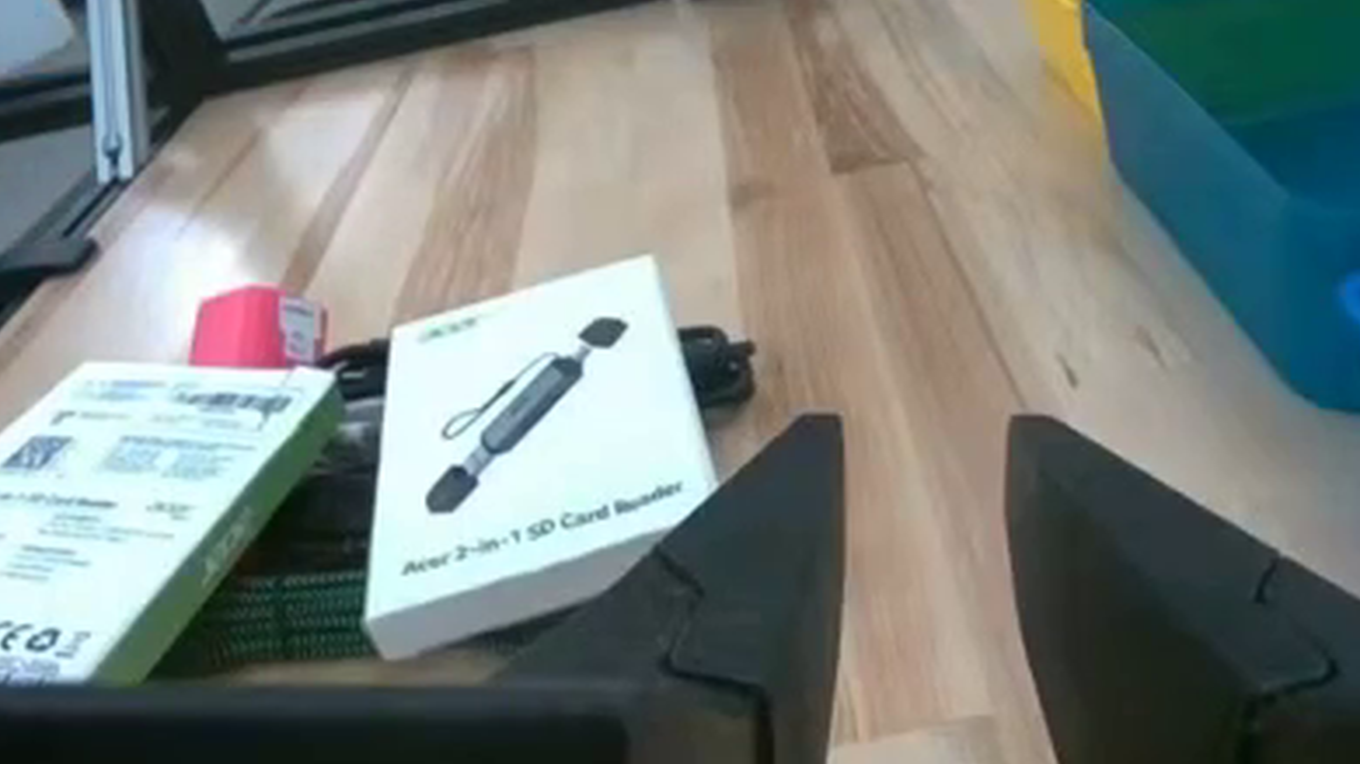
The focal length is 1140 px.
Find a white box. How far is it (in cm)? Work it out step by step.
Position in the image: (587, 486)
Edges: (377, 499), (695, 406)
Size in the image = sqrt((695 - 377)^2 + (499 - 406)^2) = 331 px
True size ≈ 8.3 cm
Distance from the camera = focal length * true size / size in the image = 1140 * 8.3 / 331 = 28.6 cm
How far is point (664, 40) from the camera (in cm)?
64.9
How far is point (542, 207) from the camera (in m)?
0.49
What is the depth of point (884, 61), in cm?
56.6
